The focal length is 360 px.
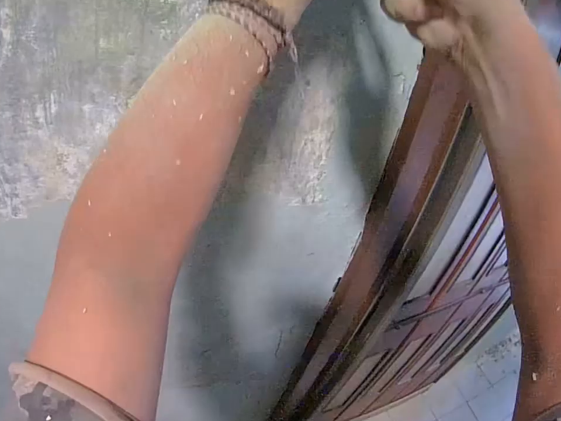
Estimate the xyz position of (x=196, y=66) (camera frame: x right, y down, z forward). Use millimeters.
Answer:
(-45, -77, 179)

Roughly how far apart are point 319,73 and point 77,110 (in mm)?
245

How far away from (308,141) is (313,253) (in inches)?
7.66

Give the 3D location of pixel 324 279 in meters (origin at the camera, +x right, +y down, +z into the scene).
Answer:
(0.071, 0.115, 0.584)

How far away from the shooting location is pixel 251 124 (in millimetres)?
365

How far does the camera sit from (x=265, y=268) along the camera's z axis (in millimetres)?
530

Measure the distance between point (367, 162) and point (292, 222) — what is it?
4.92 inches

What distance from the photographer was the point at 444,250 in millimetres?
572

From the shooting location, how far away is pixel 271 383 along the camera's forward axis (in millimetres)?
811

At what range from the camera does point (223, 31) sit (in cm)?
17.9

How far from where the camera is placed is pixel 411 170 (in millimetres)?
467

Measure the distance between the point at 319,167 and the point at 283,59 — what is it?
5.66 inches

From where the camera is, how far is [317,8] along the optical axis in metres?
0.307

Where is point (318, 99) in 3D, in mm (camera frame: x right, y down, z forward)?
(41, -117, 367)

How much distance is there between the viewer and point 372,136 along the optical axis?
1.377 feet

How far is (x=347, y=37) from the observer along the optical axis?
0.330m
